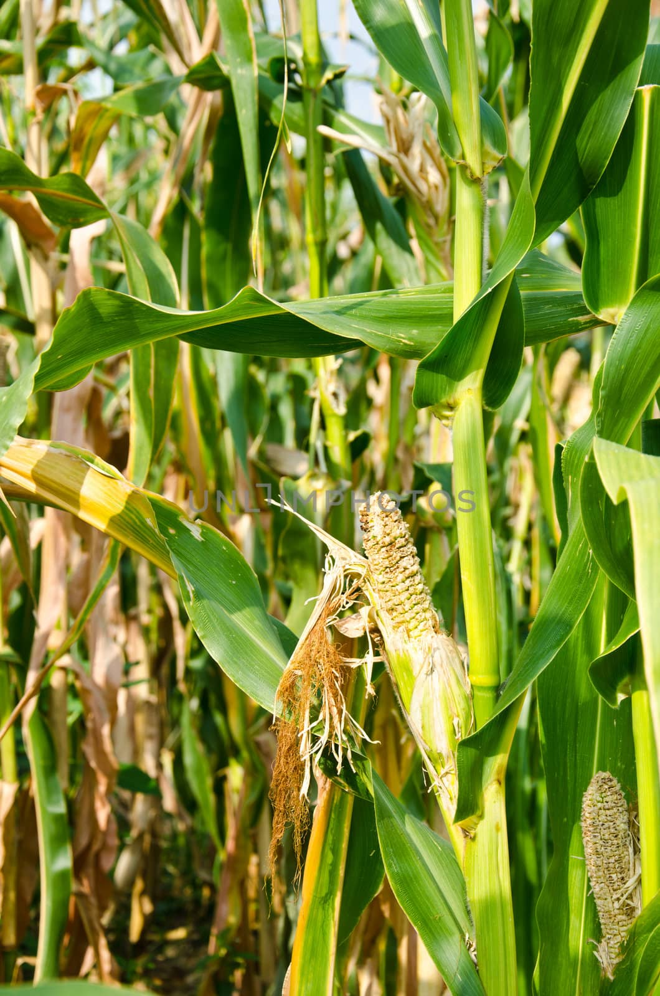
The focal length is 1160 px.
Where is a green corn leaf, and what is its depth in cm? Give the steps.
Position in the image: (279, 324)
Edge pixels: (52, 340), (582, 308)
Size in pixels = √((582 − 52)² + (340 − 308)²) = 531 px
Actual size ≈ 33.5 cm
Distance = focal length × actual size ÷ size in pixels = 1160 × 33.5 ÷ 531 = 73.2 cm
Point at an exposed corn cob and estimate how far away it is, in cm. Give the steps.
Position in the image: (417, 645)
Edge pixels: (375, 496), (449, 819)
Size in pixels = √((449 − 375)² + (819 − 496)²) = 331 px
Actual size ≈ 19.8 cm
Distance = focal length × actual size ÷ size in pixels = 1160 × 19.8 ÷ 331 = 69.4 cm
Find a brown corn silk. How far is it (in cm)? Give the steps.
Position in the image: (298, 719)
Edge pixels: (271, 871), (334, 567)
Size in pixels = √((334 − 271)² + (871 − 567)²) = 310 px
Actual size ≈ 19.1 cm
Distance = focal length × actual size ÷ size in pixels = 1160 × 19.1 ÷ 310 = 71.5 cm
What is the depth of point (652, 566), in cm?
50.7
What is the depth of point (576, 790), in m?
0.749
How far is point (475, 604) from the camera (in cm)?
68.3
